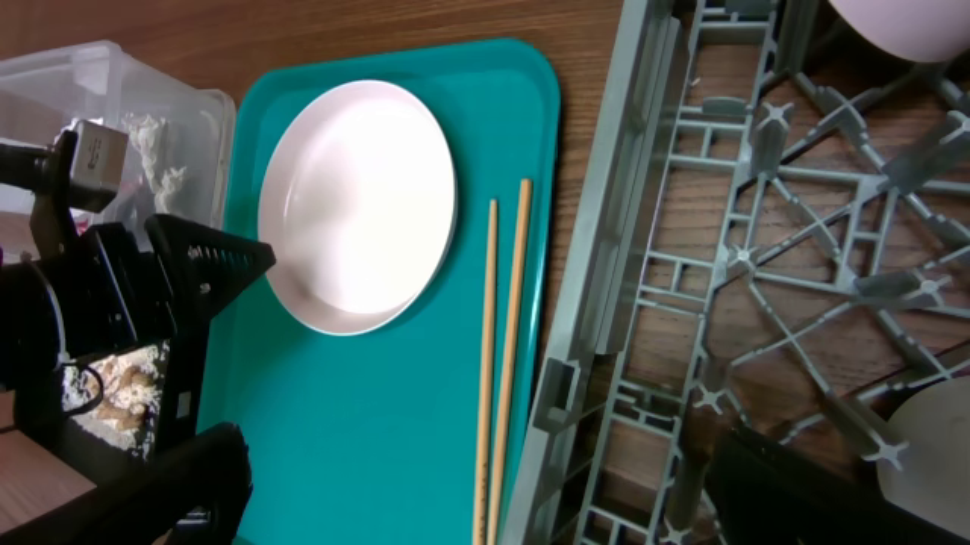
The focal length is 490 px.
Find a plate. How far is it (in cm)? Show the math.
Position in the image: (361, 205)
Edges: (357, 80), (357, 333)
Span in pixels = 333 - 80 = 253 px
Real span ~ 18.2 cm
Depth = focal length * real span / span in pixels = 490 * 18.2 / 253 = 35.2 cm
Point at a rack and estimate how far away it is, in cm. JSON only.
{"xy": [760, 273], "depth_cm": 24.2}
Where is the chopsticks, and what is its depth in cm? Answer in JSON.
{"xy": [508, 345], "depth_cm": 30.3}
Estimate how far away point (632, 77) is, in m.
0.189
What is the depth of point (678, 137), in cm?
26.6
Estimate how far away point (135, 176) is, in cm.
40.0
